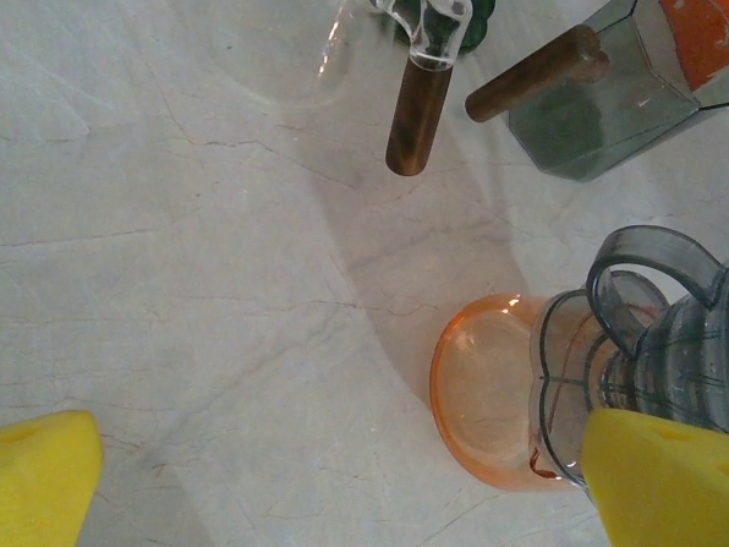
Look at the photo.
> A vertical line sweeps across the photo from left to right. Which does it reach last, the brown handle seen at <417, 120> or the dripper seen at <662, 340>?
the dripper
> Does the left half of the photo contain less or more of the dripper seen at <662, 340> than the right half?
less
> To slide the wooden handle seen at <533, 72> away from the centre of the photo, which side of it should you push on, right or left?
left
> After a left-right flip of the picture, where would the wooden handle seen at <533, 72> sit relative to the brown handle seen at <417, 120>: left or right?
left
> Suppose you skip the dripper seen at <662, 340> except when it is farther from the camera than the brown handle seen at <417, 120>. Do you skip the dripper seen at <662, 340>?
yes
> Suppose both were swapped for identical balls at the same spots. Which ball would appear larger, the dripper seen at <662, 340> or the brown handle seen at <417, 120>?
the dripper
